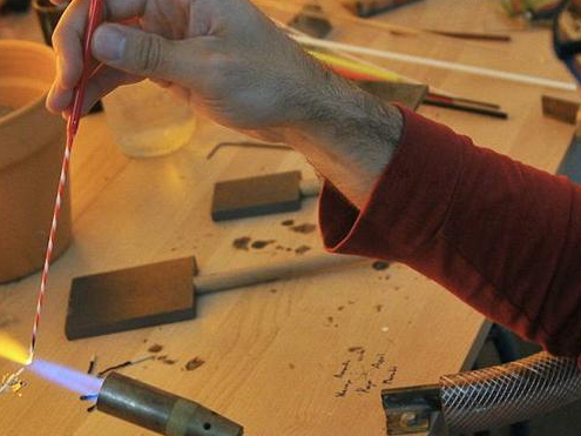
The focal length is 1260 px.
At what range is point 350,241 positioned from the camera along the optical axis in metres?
1.20

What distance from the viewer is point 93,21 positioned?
1.12 m

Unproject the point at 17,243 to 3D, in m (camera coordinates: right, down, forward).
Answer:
(-0.30, 0.03, 1.38)

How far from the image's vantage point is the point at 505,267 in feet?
3.86

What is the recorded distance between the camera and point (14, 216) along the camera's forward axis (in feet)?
4.47

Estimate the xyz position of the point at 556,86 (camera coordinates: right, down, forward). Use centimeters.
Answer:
(33, -16, 158)

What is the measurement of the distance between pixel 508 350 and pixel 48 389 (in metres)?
0.54

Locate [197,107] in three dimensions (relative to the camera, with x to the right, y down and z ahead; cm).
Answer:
(-9, -10, 121)

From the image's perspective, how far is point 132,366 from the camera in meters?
1.24

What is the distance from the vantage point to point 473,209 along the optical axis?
3.87 ft

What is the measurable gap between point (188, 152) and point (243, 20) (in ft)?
1.49

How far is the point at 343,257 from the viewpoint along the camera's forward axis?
1341mm

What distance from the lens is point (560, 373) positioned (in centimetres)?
113

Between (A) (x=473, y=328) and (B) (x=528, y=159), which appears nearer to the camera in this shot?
(A) (x=473, y=328)

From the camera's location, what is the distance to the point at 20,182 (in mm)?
1350

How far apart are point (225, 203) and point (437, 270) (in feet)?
1.13

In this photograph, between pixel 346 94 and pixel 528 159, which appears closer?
pixel 346 94

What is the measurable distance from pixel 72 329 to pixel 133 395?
0.37m

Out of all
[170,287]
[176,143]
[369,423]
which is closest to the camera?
[369,423]

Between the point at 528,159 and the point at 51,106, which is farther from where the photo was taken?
the point at 528,159

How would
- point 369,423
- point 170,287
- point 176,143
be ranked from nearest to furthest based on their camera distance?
point 369,423
point 170,287
point 176,143

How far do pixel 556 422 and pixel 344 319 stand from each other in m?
1.29

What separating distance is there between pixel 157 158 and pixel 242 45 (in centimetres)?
47
